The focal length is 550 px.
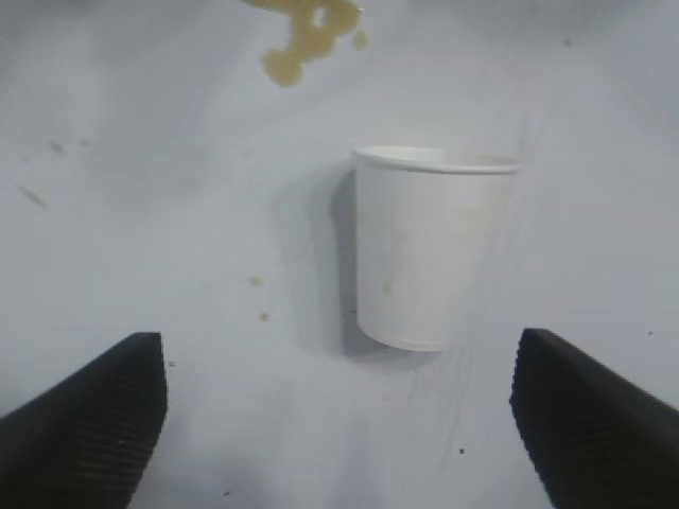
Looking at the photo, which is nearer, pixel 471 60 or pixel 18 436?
pixel 18 436

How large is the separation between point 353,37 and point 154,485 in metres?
0.251

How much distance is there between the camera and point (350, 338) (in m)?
0.272

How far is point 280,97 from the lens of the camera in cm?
25.2

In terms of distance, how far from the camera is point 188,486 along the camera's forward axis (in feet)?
0.925

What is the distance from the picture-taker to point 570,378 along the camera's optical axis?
3.70 inches

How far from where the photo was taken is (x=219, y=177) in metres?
0.257

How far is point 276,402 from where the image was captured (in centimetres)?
27.6

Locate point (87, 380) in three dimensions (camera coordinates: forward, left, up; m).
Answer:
(0.091, 0.044, -0.024)

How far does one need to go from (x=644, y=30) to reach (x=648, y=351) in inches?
6.33

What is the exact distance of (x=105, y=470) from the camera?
0.299 ft

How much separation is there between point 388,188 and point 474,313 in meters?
0.101

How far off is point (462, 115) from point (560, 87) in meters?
0.049

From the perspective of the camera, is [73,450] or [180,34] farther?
[180,34]

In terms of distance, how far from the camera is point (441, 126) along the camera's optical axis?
253mm

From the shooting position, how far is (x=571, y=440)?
0.094 metres

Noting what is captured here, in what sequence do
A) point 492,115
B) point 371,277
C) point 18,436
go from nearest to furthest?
point 18,436, point 371,277, point 492,115

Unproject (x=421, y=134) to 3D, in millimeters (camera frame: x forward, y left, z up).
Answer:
(254, -38, 51)

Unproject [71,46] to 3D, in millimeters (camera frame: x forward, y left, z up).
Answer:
(248, 128, 91)

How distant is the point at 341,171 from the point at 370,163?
0.056 metres

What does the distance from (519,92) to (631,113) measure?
0.056 m

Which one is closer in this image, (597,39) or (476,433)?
(597,39)

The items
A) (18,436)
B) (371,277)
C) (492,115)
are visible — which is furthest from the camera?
(492,115)
